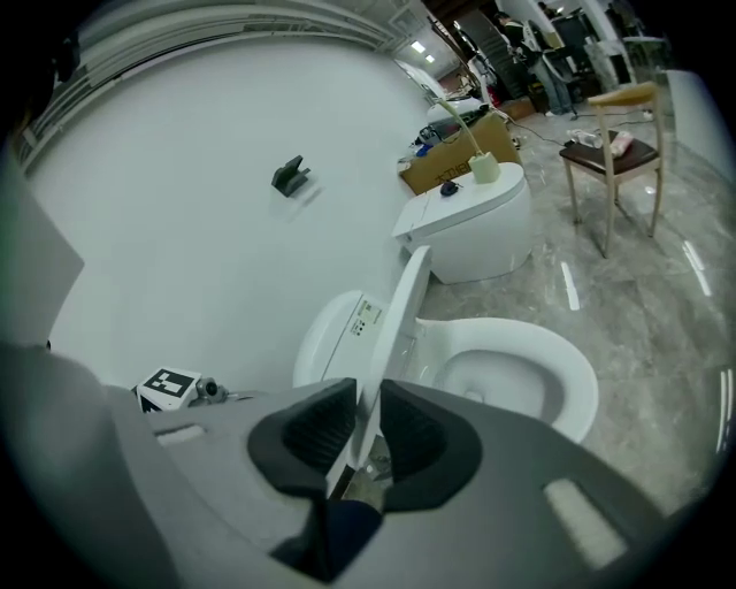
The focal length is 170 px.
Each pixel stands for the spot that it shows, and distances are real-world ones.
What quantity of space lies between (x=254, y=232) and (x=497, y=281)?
47.86 inches

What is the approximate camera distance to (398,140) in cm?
132.9

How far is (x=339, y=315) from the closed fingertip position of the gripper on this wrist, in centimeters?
39.1

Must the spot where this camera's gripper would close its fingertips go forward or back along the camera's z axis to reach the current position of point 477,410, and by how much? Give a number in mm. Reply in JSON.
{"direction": "back", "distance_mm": 49}

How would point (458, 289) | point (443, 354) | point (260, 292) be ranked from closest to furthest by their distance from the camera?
point (443, 354) < point (260, 292) < point (458, 289)

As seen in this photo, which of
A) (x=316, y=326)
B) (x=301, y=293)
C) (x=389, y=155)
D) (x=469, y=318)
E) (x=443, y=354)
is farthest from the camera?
(x=389, y=155)

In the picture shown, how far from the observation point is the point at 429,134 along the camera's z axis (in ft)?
3.16

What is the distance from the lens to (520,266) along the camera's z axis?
0.77 metres

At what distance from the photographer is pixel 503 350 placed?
33.2 centimetres

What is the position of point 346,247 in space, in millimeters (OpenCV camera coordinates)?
(-114, -228, 880)

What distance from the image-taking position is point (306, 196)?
0.76 m

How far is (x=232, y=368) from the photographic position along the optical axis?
0.52 meters

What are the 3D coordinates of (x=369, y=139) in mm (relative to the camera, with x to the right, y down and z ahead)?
(7, -1168, 1085)

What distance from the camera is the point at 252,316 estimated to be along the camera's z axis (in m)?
0.59

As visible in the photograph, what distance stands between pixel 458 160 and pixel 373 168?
0.60 m

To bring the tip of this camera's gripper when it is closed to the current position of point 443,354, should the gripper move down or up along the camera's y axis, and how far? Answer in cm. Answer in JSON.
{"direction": "down", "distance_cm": 11.9}

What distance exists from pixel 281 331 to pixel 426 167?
1.41 meters

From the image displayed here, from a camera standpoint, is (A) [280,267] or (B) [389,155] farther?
(B) [389,155]

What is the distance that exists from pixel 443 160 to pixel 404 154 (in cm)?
52.1

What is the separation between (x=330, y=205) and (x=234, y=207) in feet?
1.51

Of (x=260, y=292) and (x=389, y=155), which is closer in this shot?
(x=260, y=292)

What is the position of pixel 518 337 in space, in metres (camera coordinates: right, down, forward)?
(0.328, 0.101, 0.307)

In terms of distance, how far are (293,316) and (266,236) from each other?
1.165ft

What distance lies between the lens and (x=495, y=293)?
2.676 ft

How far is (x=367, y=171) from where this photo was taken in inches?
40.48

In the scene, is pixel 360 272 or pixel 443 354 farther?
pixel 360 272

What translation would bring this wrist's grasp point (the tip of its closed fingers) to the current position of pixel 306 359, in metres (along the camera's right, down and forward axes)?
(-0.168, 0.137, 0.348)
